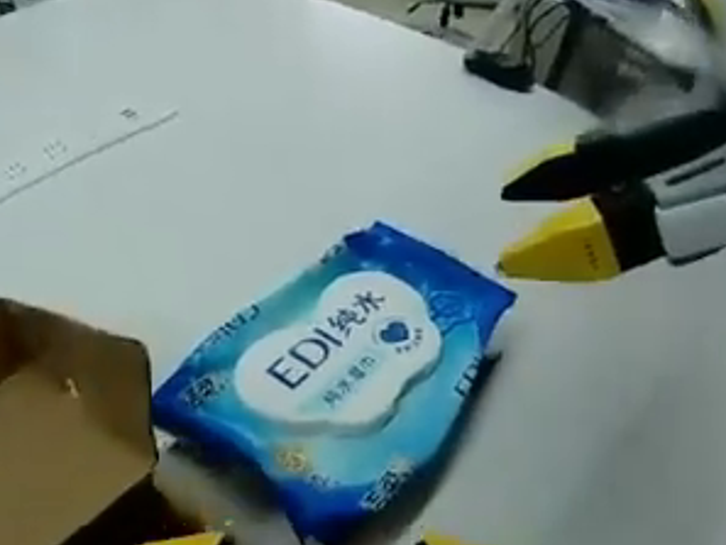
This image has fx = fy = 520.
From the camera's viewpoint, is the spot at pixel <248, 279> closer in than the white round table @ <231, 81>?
Yes
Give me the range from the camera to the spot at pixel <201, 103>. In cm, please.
Roughly 47.9 centimeters from the viewpoint.
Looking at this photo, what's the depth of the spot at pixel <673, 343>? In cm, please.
I'd estimate 34.6 centimeters.
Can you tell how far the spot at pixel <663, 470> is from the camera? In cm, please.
Close to 26.5 centimeters.
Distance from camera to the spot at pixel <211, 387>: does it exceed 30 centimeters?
No
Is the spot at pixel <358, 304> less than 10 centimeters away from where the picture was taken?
No
